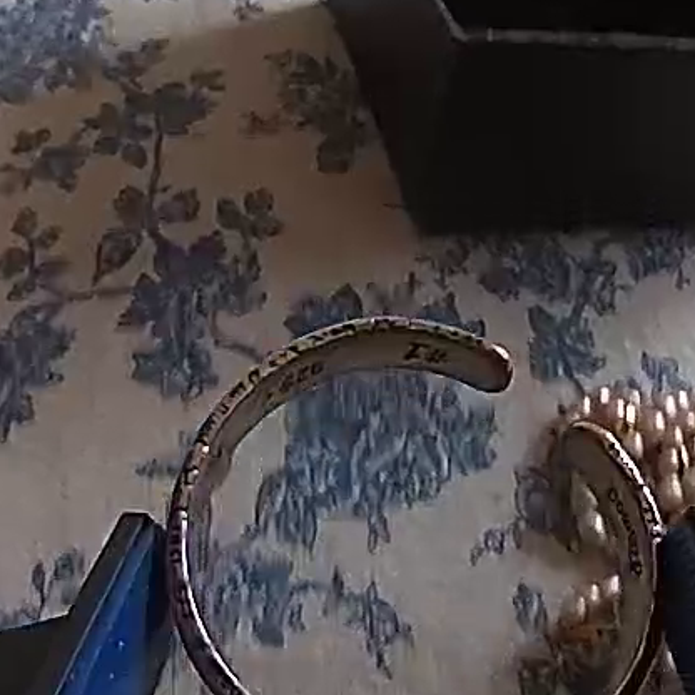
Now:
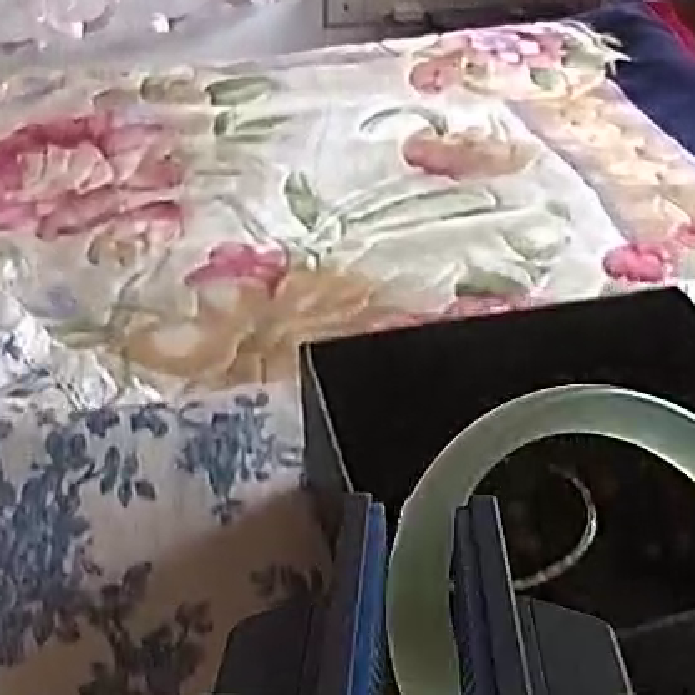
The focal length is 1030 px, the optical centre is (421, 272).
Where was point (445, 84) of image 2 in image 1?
out of view
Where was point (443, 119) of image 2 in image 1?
out of view
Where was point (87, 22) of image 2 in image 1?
out of view
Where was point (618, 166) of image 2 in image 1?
out of view
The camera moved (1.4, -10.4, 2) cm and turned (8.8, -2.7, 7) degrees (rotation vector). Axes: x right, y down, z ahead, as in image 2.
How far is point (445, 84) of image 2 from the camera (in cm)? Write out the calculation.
Match in image 1: out of view, so can't triangulate
Depth ≈ 136.1 cm
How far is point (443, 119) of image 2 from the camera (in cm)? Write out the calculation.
Match in image 1: out of view, so can't triangulate
Depth ≈ 127.7 cm
